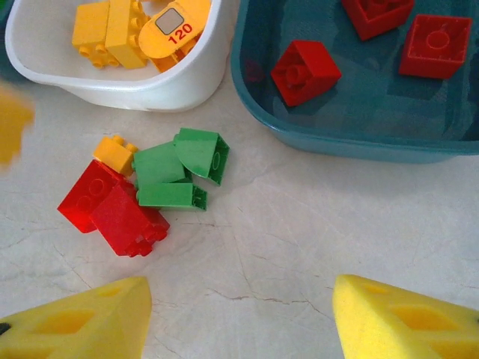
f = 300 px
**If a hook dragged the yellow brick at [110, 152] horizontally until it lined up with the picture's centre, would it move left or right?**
Right

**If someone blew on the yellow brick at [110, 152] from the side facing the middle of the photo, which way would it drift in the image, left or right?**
Left

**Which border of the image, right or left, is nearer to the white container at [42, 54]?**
Left

